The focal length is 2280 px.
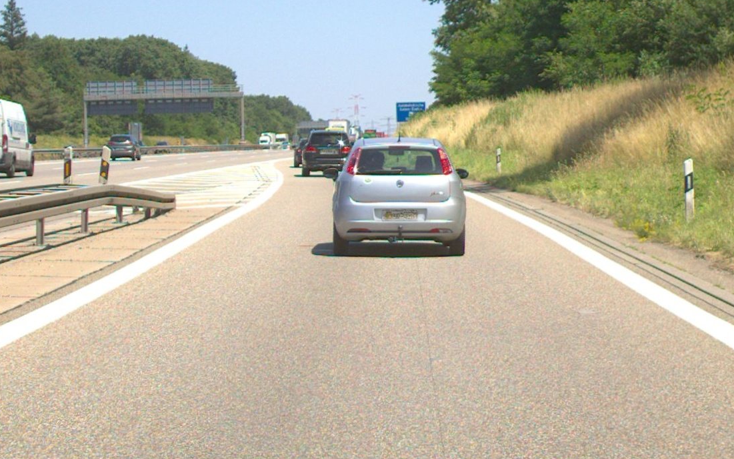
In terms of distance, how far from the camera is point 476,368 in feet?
48.4

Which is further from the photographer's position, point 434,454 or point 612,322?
point 612,322

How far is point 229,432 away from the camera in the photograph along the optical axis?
1152 cm

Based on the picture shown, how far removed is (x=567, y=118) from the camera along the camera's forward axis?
78.9 metres

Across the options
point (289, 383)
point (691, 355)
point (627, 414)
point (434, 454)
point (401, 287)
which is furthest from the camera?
point (401, 287)

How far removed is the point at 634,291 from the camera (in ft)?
72.2

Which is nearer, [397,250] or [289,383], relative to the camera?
[289,383]

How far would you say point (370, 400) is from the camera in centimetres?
1314

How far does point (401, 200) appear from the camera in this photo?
2697cm

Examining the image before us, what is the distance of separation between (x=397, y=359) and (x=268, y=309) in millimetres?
4336

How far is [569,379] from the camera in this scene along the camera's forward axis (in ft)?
46.3

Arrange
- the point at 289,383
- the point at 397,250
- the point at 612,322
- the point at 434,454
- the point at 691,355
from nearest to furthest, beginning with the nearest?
the point at 434,454, the point at 289,383, the point at 691,355, the point at 612,322, the point at 397,250

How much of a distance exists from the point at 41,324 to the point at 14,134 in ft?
200

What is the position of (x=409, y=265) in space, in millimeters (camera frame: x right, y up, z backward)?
(474, -409, -25818)

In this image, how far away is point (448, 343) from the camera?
54.7 feet

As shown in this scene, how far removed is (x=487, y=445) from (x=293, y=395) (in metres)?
2.14

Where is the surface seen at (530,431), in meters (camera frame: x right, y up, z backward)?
(0.84, -1.02, -11.70)

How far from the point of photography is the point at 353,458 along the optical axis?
1069 cm

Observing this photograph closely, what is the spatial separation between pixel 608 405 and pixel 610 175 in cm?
4084

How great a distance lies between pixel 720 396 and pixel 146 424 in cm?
349

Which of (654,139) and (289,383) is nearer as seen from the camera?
(289,383)

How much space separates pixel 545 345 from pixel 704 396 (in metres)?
3.16

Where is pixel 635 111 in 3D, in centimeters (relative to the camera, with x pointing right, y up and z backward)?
(777, 339, -6597)
